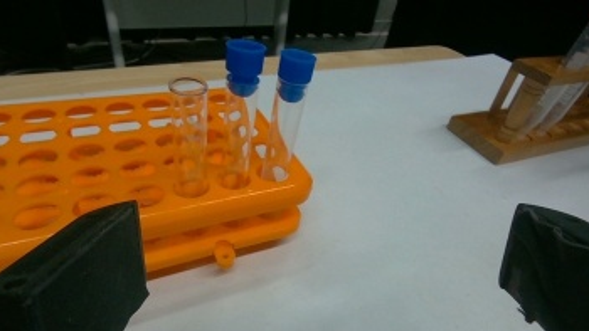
To centre the orange plastic rack @ (39, 162) in the shot, which way should the camera pan, left or right?
A. right
B. left
Answer: B. left
The orange plastic rack @ (39, 162) would fall on which page of a book spread, left or right, if the image is printed as-is?
A. right
B. left
Answer: B. left
